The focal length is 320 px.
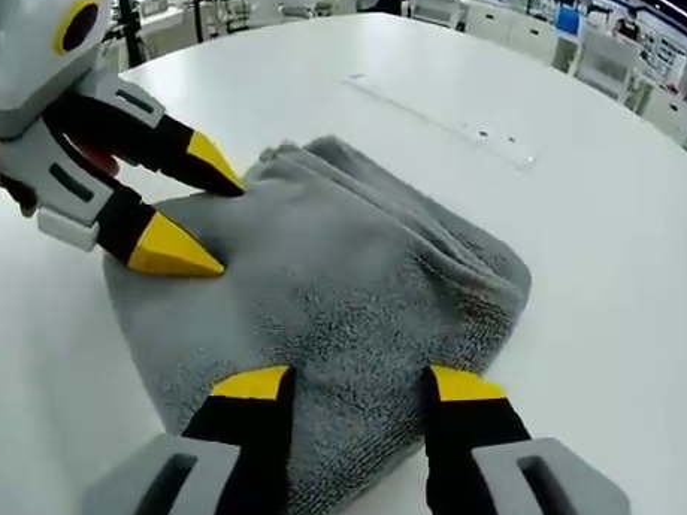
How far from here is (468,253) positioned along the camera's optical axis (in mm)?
144

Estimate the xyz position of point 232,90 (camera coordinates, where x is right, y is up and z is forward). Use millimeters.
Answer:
(-149, 218, 356)

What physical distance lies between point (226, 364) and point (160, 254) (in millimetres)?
60

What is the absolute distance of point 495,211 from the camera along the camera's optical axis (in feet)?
0.71

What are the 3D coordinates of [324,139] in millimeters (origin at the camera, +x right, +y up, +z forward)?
(-13, 82, 207)

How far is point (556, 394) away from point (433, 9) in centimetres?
290.6

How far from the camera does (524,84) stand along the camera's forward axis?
0.43 meters

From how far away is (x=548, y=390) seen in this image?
0.13m

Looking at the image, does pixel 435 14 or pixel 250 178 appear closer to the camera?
pixel 250 178

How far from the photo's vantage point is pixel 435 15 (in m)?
1.99

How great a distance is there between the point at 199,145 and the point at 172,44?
2300mm

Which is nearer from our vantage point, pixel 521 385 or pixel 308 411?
pixel 308 411

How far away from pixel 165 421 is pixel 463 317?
0.14 m

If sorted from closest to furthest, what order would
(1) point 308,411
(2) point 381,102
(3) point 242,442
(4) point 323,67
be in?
(3) point 242,442, (1) point 308,411, (2) point 381,102, (4) point 323,67

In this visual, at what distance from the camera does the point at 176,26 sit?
1475 millimetres

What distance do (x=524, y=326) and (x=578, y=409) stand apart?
0.06 metres

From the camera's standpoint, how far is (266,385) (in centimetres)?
9.7

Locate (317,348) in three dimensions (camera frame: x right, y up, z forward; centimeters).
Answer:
(-1.1, -3.7, 12.3)

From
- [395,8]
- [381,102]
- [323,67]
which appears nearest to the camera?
[381,102]

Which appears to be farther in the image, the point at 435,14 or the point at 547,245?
the point at 435,14

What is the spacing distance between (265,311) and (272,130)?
212 millimetres

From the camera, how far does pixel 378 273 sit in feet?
0.46

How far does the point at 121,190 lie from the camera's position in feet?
0.40
